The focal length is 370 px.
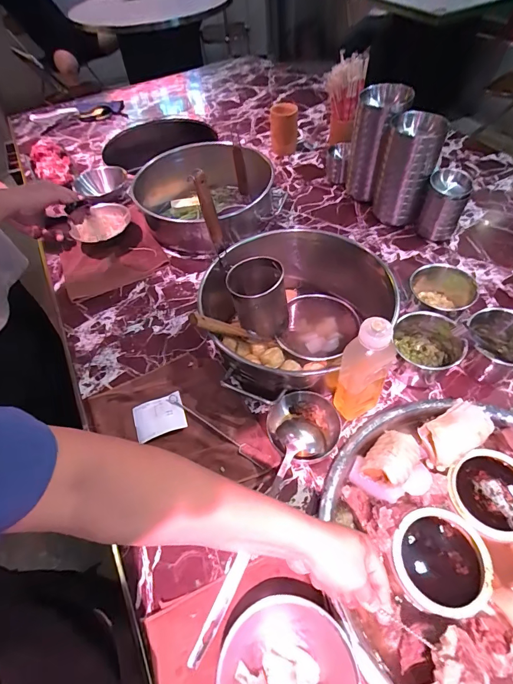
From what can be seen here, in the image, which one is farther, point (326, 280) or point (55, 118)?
point (55, 118)

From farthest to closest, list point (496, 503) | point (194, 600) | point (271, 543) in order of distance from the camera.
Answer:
1. point (496, 503)
2. point (194, 600)
3. point (271, 543)

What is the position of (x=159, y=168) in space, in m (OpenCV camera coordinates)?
(-0.275, -0.490, 1.041)

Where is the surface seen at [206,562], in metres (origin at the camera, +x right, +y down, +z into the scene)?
(-0.069, 0.308, 0.513)

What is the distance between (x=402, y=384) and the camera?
0.658 metres

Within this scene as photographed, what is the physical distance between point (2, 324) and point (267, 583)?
2.259 ft

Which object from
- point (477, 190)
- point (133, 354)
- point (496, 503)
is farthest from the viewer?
point (477, 190)

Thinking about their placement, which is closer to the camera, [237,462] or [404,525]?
[404,525]

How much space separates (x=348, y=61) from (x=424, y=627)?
1134 millimetres

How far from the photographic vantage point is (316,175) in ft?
3.609

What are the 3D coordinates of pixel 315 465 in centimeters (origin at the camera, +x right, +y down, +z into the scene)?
(9.3, 19.4, 57.6)

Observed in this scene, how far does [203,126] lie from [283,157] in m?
0.430

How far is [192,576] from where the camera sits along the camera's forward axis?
50.3 cm

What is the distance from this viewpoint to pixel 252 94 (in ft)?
4.645

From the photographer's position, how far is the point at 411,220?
0.894m

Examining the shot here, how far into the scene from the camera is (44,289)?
1.419 meters

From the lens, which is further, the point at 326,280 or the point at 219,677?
the point at 326,280

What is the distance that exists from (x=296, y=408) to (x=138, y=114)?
55.23 inches

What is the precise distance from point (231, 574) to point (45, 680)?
0.841 feet

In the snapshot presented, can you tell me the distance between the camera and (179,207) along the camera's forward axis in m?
1.082

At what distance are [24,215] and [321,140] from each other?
0.908 meters

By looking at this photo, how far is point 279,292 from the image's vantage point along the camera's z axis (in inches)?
30.99

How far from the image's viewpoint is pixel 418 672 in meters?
0.427
